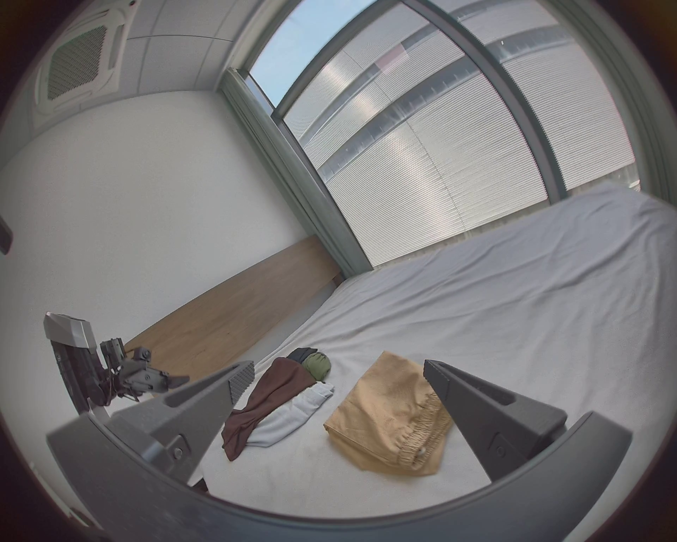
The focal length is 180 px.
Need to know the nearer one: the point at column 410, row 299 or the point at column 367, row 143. point at column 410, row 299
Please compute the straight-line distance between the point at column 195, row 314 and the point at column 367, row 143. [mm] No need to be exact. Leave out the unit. 1484
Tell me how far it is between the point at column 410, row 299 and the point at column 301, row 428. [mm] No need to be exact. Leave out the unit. 580
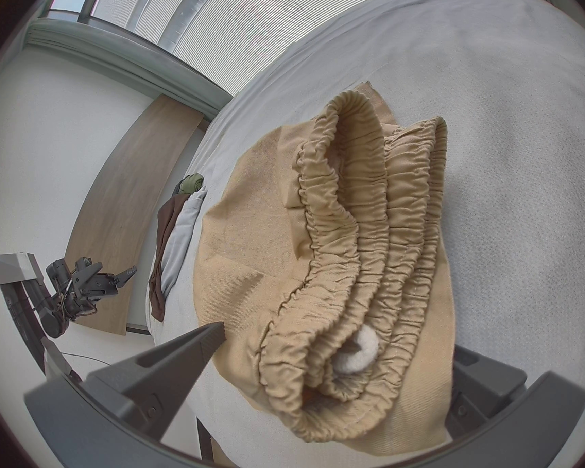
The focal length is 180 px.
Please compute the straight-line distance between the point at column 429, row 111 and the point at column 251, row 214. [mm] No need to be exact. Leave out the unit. 163
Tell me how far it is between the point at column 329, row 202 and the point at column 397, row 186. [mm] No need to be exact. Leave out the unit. 32
